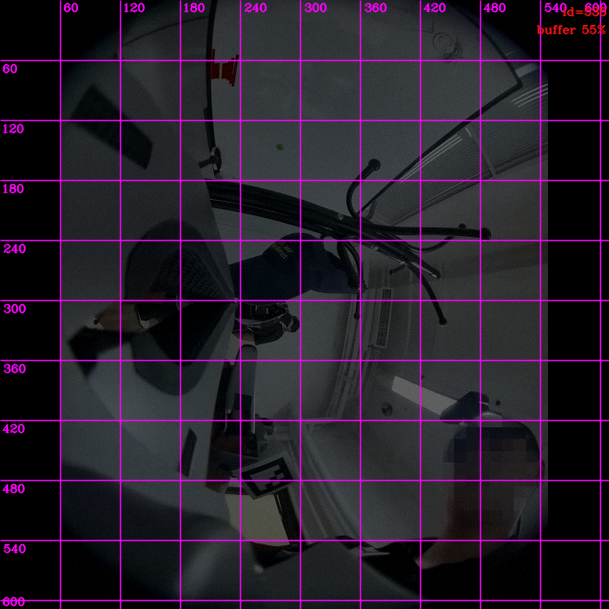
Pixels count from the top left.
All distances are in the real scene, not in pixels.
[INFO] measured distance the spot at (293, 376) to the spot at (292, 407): 0.59 meters
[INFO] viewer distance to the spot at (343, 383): 2.20 meters
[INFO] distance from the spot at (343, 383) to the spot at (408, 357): 1.12 meters
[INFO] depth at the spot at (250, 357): 0.16 meters
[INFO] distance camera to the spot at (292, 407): 2.17 meters
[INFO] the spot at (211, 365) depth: 0.07 meters
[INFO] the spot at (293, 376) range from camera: 2.25 meters
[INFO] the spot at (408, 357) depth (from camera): 1.81 meters
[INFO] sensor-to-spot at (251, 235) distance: 1.90 meters
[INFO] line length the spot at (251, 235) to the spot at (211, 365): 2.21 meters
